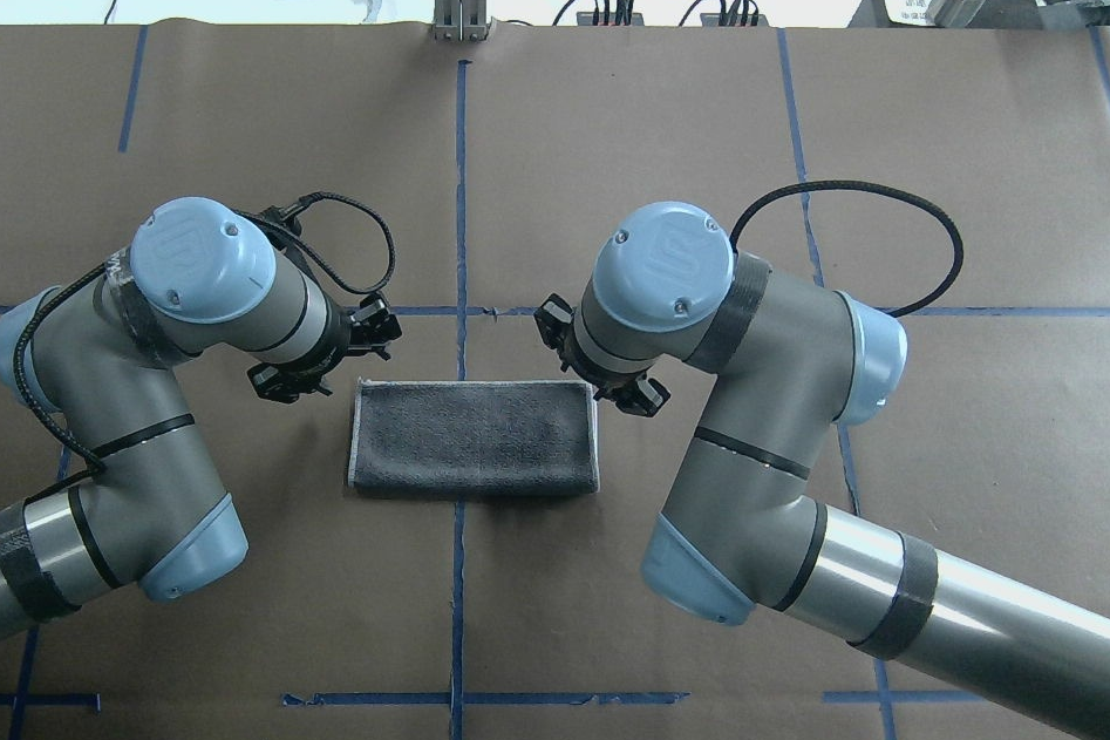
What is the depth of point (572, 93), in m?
1.001
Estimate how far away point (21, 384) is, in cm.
53.1
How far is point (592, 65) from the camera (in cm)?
102.1
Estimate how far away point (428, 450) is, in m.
0.831
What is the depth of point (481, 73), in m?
1.017
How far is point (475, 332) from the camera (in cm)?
88.5
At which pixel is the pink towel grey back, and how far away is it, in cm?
(434, 438), 83.6 cm
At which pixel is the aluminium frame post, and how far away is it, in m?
(460, 13), 0.992 m
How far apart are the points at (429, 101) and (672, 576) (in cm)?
70.4
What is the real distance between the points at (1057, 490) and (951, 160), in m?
0.408
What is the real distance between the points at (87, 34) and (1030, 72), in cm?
118.2
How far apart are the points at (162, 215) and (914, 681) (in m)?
0.754
